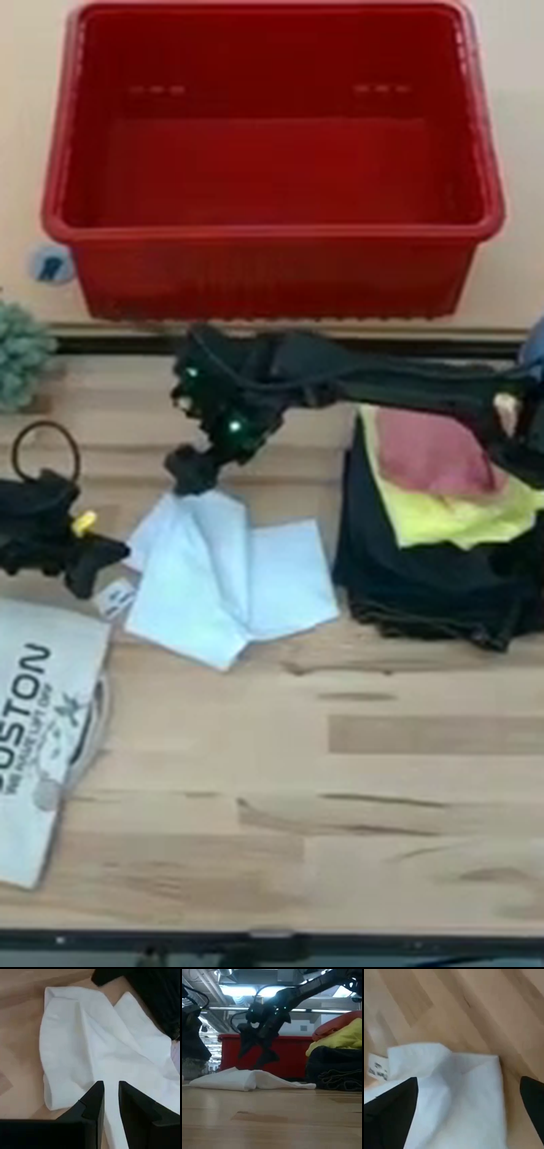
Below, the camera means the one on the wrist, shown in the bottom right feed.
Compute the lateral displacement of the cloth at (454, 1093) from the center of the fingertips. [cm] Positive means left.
+1.4
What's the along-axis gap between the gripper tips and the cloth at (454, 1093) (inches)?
1.9
